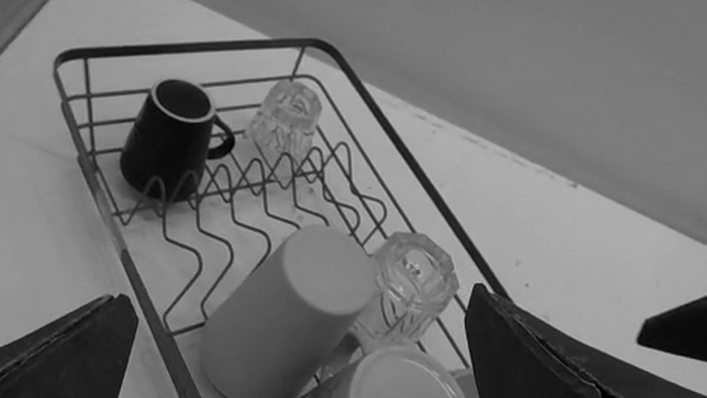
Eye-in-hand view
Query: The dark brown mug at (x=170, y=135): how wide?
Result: 5.9 cm
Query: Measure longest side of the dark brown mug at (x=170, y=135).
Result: 9.2 cm
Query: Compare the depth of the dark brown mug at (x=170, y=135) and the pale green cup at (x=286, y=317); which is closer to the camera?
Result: the pale green cup
